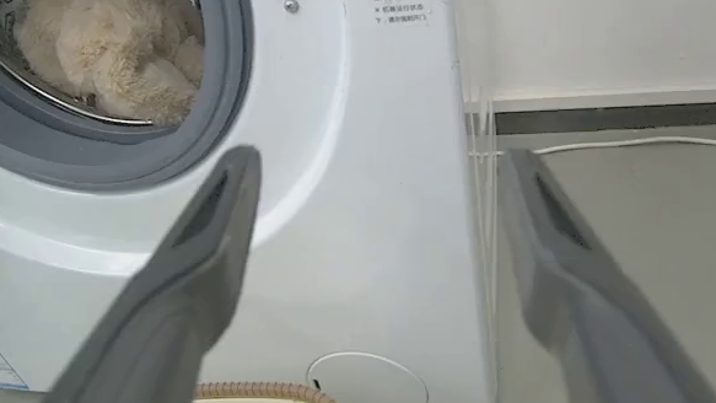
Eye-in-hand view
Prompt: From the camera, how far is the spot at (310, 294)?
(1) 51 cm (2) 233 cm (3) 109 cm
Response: (1) 51 cm

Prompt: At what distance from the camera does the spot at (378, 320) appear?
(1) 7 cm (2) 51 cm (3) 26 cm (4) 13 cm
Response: (2) 51 cm

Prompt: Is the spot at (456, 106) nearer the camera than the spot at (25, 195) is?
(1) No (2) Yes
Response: (2) Yes

